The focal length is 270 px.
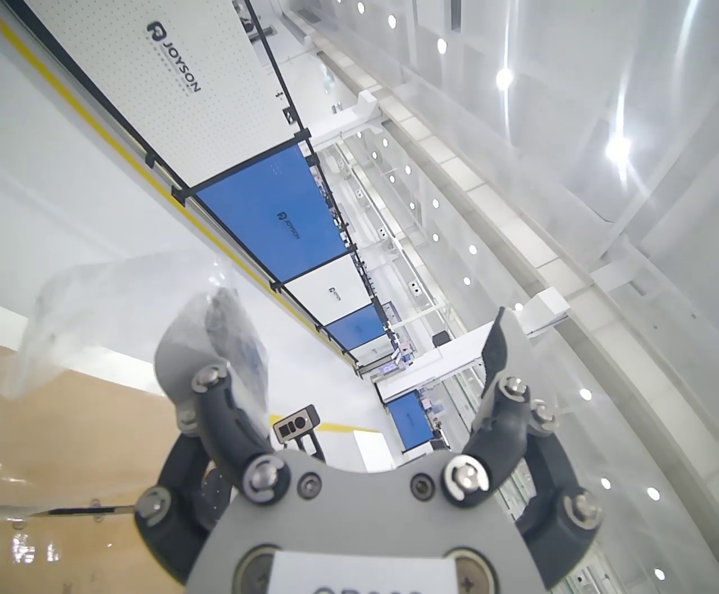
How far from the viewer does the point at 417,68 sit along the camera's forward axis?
552.2 cm

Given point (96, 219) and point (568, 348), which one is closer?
point (96, 219)

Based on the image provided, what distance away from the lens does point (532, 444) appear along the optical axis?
76 millimetres

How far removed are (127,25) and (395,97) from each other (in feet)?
21.362

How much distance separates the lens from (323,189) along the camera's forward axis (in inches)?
98.79

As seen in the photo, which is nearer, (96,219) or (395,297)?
(96,219)

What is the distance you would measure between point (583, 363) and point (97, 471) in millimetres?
6269

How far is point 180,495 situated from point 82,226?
171.3 centimetres

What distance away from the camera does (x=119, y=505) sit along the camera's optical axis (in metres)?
0.212

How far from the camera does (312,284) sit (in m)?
3.469

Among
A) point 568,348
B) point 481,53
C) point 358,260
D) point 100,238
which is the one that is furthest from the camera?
point 568,348

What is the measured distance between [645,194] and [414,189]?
488.9cm

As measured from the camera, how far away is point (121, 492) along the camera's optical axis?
0.721ft

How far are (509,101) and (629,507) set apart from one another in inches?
298.46

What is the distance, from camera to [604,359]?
4340mm

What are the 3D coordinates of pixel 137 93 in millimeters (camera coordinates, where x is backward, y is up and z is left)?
(-1510, 1245, 1397)

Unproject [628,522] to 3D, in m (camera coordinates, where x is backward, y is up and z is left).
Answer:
(-4.401, -4.285, -4.972)

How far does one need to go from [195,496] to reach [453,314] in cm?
753.5

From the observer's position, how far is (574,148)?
3769 mm

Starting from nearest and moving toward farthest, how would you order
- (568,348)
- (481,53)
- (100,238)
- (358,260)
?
(100,238), (358,260), (481,53), (568,348)

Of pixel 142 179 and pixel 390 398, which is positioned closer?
pixel 142 179

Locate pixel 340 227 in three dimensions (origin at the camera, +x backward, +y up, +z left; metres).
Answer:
(-2.923, 0.760, 0.271)

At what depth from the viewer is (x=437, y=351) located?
5977mm
